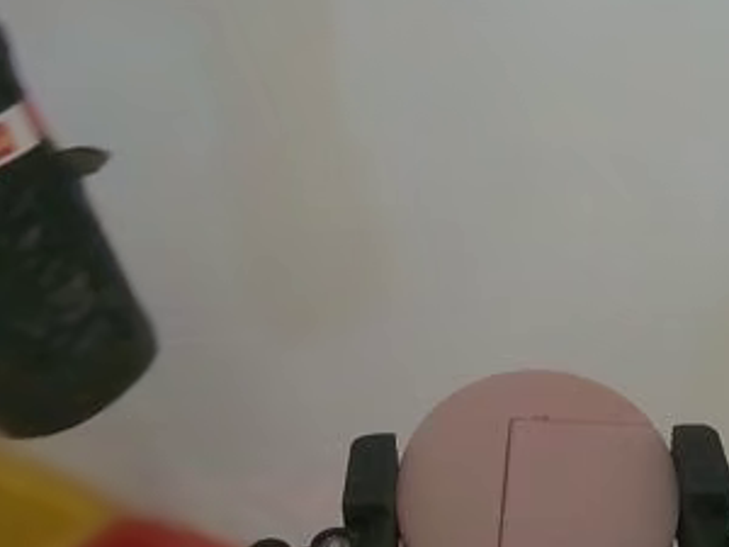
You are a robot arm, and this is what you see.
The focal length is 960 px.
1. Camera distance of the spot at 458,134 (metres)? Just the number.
0.343
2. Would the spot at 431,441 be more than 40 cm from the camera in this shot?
no
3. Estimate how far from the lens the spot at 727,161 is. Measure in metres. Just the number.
0.297
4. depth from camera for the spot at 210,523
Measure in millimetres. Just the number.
474
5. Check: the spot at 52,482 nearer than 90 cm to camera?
yes
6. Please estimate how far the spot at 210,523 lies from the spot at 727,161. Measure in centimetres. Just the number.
30.3
